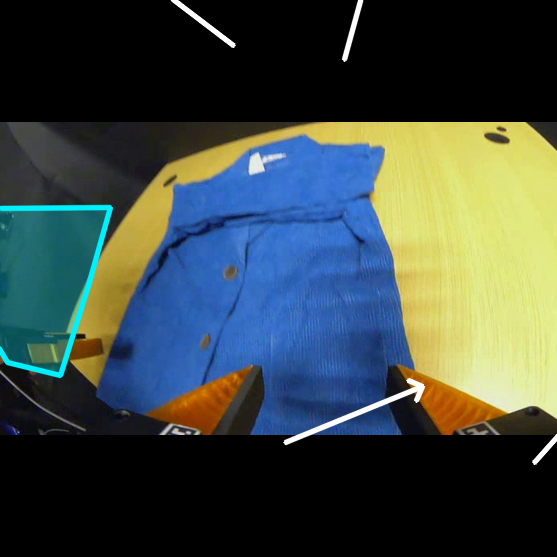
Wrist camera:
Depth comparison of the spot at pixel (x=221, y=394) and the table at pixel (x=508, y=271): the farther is the table at pixel (x=508, y=271).
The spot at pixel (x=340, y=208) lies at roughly 33 cm from the camera.
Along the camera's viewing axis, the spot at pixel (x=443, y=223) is 27 cm out.
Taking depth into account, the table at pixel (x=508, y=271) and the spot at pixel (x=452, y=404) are 22 cm apart.
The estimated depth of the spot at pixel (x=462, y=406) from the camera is 8 cm.
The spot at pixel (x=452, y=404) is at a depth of 8 cm.
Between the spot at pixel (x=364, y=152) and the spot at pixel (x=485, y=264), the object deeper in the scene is the spot at pixel (x=364, y=152).
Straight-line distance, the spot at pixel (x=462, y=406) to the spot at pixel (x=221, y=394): 12 cm.
